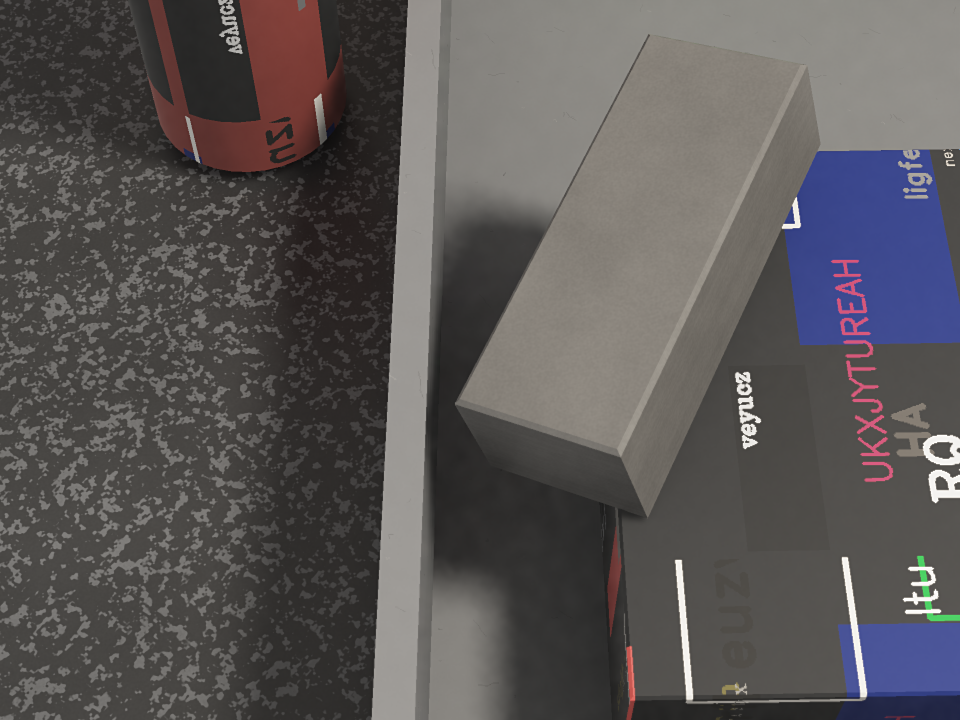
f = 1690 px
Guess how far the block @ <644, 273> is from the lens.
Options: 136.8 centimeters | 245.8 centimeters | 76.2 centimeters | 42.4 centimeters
42.4 centimeters
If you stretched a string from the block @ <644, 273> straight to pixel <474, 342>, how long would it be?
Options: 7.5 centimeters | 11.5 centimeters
11.5 centimeters
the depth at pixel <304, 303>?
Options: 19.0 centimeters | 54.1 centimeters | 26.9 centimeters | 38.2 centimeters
54.1 centimeters
